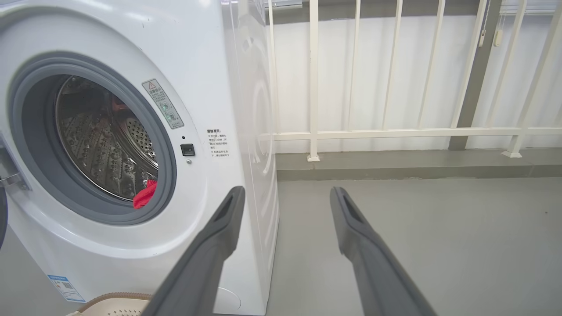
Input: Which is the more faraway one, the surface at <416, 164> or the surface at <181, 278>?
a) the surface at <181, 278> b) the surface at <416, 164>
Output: b
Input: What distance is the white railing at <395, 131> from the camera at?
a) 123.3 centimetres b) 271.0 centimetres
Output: a
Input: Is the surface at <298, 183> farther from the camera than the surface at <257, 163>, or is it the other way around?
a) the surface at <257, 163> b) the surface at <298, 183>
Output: b
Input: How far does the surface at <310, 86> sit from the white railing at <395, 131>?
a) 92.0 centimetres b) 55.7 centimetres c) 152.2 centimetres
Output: b
